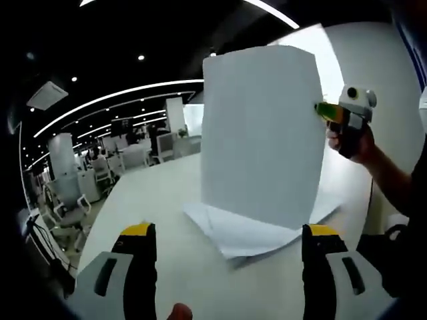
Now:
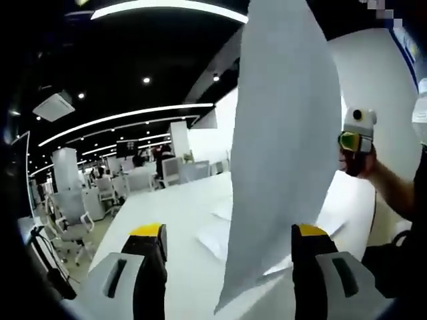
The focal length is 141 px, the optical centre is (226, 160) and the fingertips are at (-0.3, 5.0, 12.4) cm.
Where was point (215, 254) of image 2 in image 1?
[205, 232]
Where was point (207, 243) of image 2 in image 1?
[197, 219]
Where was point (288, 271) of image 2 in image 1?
[277, 254]
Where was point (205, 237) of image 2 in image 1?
[194, 213]
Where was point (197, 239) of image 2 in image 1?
[185, 214]
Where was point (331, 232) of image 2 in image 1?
[325, 215]
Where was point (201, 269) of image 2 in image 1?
[189, 247]
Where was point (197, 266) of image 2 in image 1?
[186, 244]
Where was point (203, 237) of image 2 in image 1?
[192, 212]
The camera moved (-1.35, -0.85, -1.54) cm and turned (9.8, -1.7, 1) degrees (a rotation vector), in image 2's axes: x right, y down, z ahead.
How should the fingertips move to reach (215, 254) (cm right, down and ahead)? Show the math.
Same point in image 1: (205, 232)
Lens distortion: too large to triangulate
Depth ≈ 25.4 cm
Right of the camera ≈ -2.5 cm
Down from the camera ≈ 20.2 cm
From the fingertips = (right, down, depth) − fingertips = (-2.5, 20.2, 25.4) − (-0.3, 5.0, 12.4) = (-2.2, 15.2, 13.0) cm
Would the fingertips close on that exact spot? no
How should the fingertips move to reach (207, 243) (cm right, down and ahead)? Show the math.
Same point in image 1: (197, 219)
Lens distortion: too large to triangulate
Depth ≈ 30.1 cm
Right of the camera ≈ -4.6 cm
Down from the camera ≈ 20.2 cm
From the fingertips = (right, down, depth) − fingertips = (-4.6, 20.2, 30.1) − (-0.3, 5.0, 12.4) = (-4.3, 15.2, 17.7) cm
Would the fingertips close on that exact spot? no
